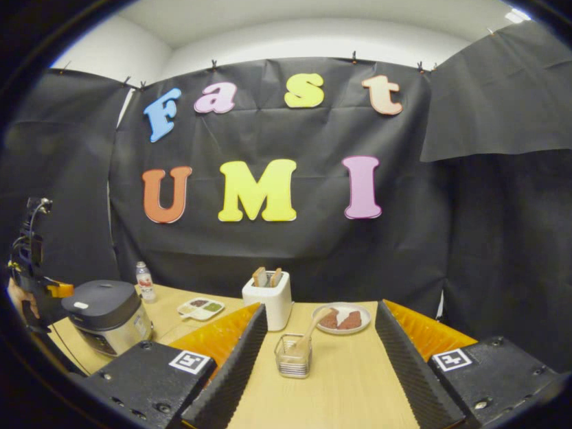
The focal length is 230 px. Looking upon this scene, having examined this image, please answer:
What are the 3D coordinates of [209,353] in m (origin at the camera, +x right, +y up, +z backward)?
(-0.040, -0.075, -0.081)

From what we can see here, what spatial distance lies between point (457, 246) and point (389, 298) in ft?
1.456

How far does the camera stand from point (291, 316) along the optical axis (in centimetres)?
70.2

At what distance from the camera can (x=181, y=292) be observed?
0.883 m

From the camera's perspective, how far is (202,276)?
38.51 inches

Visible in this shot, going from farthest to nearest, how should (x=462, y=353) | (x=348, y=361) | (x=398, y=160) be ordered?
(x=398, y=160) → (x=348, y=361) → (x=462, y=353)

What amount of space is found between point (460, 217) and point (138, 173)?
1.665 m

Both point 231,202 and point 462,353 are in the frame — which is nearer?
point 462,353

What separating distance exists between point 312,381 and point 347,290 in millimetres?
640

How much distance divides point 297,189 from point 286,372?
0.812 meters

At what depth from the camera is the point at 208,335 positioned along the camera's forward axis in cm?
9.9

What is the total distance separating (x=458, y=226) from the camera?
78.5cm

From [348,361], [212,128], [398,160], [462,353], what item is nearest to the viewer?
[462,353]

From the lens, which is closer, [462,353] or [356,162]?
[462,353]

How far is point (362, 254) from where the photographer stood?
940 millimetres

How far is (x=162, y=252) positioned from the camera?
98.4 centimetres

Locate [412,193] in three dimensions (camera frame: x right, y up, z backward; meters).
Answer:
(0.581, 0.117, -0.897)

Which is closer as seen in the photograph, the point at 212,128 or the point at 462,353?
the point at 462,353

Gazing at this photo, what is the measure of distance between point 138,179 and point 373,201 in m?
1.229

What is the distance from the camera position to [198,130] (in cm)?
100.9

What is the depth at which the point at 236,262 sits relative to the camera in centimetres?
97.4

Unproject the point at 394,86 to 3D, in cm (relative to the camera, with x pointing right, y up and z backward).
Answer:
(56.9, 83.0, -92.1)

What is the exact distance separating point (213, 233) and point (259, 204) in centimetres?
26.5
